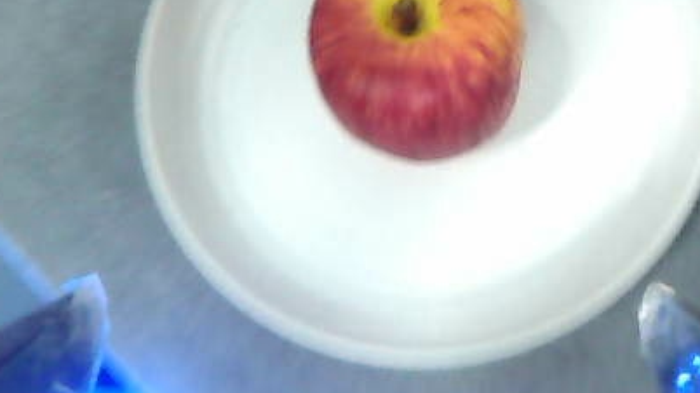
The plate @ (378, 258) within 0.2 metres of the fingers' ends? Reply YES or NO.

YES.

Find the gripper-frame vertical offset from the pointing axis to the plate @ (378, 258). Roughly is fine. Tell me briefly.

Move the gripper 0.06 metres down.

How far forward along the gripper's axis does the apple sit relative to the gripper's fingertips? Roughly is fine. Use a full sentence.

Along the gripper's pointing direction, the apple lies ahead of the fingertips by 0.11 metres.

